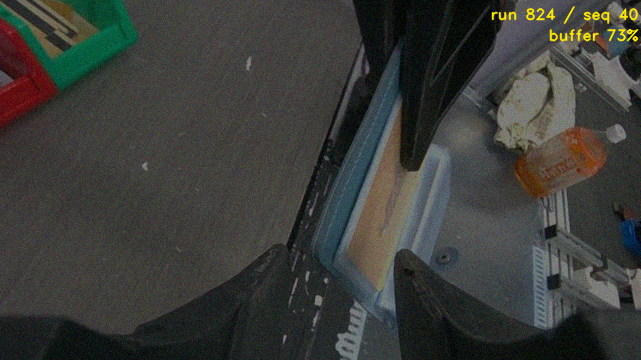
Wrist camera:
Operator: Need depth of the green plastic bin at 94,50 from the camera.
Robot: About 17.3 inches
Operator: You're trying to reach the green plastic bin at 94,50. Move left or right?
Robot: Left
